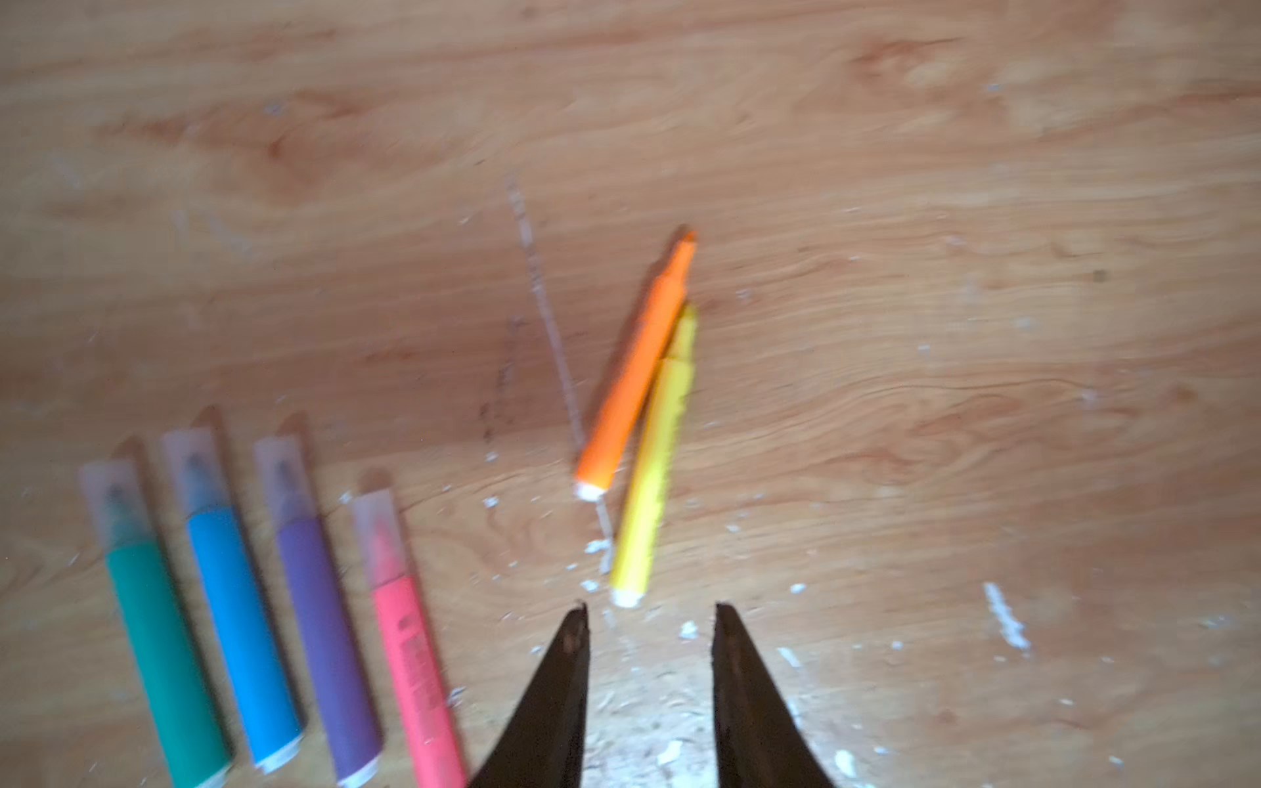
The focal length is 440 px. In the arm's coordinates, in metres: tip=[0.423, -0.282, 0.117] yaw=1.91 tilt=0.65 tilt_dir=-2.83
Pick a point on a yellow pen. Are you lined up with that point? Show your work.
Yellow pen: pixel (650, 482)
Going straight down, the gripper lands at: (631, 554)
Gap right in the picture ≈ 0.008 m
Gap up in the picture ≈ 0.027 m
Picture right, in the arm's axes = (cos(yaw), sin(yaw)) = (cos(1.91), sin(1.91)) = (-0.333, 0.943)
Picture up, in the arm's axes = (-sin(yaw), cos(yaw)) = (-0.943, -0.333)
Move = gap right × picture right + gap up × picture up = 0.008 × (-0.333, 0.943) + 0.027 × (-0.943, -0.333) = (-0.028, -0.001) m
Target = tip + move = (0.423, -0.282) + (-0.028, -0.001) = (0.395, -0.283) m
Length of the move = √((-0.028)² + (-0.001)²) = 0.028 m
Lined up (within 0.02 m)? 0.028 ≥ 0.02, so no
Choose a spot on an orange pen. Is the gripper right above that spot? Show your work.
Orange pen: pixel (624, 403)
Going straight down, the gripper lands at: (631, 554)
Gap right in the picture ≈ -0.003 m
Gap up in the picture ≈ 0.058 m
Picture right, in the arm's axes = (cos(yaw), sin(yaw)) = (cos(1.91), sin(1.91)) = (-0.333, 0.943)
Picture up, in the arm's axes = (-sin(yaw), cos(yaw)) = (-0.943, -0.333)
Move = gap right × picture right + gap up × picture up = -0.003 × (-0.333, 0.943) + 0.058 × (-0.943, -0.333) = (-0.054, -0.022) m
Target = tip + move = (0.423, -0.282) + (-0.054, -0.022) = (0.369, -0.304) m
Length of the move = √((-0.054)² + (-0.022)²) = 0.058 m
Lined up (within 0.02 m)? 0.058 ≥ 0.02, so no
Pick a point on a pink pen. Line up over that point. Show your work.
Pink pen: pixel (400, 616)
Going straight down, the gripper lands at: (631, 554)
Gap right in the picture ≈ -0.093 m
Gap up in the picture ≈ -0.022 m
Picture right, in the arm's axes = (cos(yaw), sin(yaw)) = (cos(1.91), sin(1.91)) = (-0.333, 0.943)
Picture up, in the arm's axes = (-sin(yaw), cos(yaw)) = (-0.943, -0.333)
Move = gap right × picture right + gap up × picture up = -0.093 × (-0.333, 0.943) + (-0.022) × (-0.943, -0.333) = (0.052, -0.080) m
Target = tip + move = (0.423, -0.282) + (0.052, -0.080) = (0.475, -0.362) m
Length of the move = √(0.052² + (-0.080)²) = 0.095 m
Lined up before moving (within 0.02 m)? 0.095 ≥ 0.02, so no
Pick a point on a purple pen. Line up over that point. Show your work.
Purple pen: pixel (335, 666)
Going straight down, the gripper lands at: (631, 554)
Gap right in the picture ≈ -0.119 m
Gap up in the picture ≈ -0.040 m
Picture right, in the arm's axes = (cos(yaw), sin(yaw)) = (cos(1.91), sin(1.91)) = (-0.333, 0.943)
Picture up, in the arm's axes = (-sin(yaw), cos(yaw)) = (-0.943, -0.333)
Move = gap right × picture right + gap up × picture up = -0.119 × (-0.333, 0.943) + (-0.040) × (-0.943, -0.333) = (0.077, -0.099) m
Target = tip + move = (0.423, -0.282) + (0.077, -0.099) = (0.500, -0.381) m
Length of the move = √(0.077² + (-0.099)²) = 0.125 m
Lined up before moving (within 0.02 m)? 0.125 ≥ 0.02, so no
